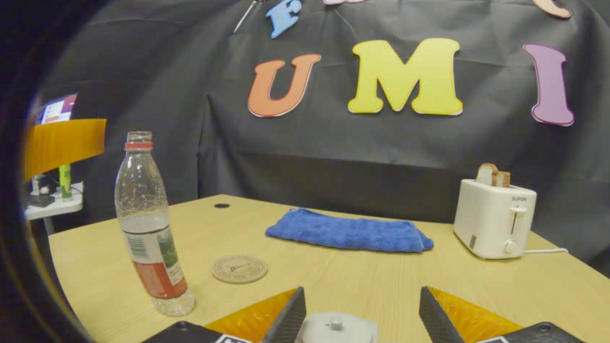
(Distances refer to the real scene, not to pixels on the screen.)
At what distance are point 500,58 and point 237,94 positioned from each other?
1147mm

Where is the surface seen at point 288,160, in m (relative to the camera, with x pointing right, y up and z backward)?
(-0.064, 0.050, -0.937)

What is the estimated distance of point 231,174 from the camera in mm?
1171

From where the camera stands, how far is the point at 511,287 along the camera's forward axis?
21.9 cm

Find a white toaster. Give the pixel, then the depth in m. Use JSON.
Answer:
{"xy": [495, 217], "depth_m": 0.336}

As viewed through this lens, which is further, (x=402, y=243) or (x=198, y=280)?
(x=402, y=243)

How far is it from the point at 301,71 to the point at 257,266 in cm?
89.2

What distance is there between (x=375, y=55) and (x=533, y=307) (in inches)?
35.72

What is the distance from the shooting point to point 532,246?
1.169ft

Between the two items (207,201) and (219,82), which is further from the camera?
(219,82)

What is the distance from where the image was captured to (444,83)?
0.605 metres

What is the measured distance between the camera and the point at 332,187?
2.755 feet

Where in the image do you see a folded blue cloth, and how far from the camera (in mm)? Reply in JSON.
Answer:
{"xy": [350, 233], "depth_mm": 479}

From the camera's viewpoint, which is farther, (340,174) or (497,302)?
(340,174)

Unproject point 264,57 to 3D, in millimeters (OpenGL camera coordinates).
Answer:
(-247, 674, -1109)

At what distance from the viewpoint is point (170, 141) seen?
3.835ft

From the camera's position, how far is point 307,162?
88.7 cm

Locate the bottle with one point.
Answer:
[151, 233]

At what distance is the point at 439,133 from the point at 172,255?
0.713 metres

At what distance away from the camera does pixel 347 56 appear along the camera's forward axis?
830mm
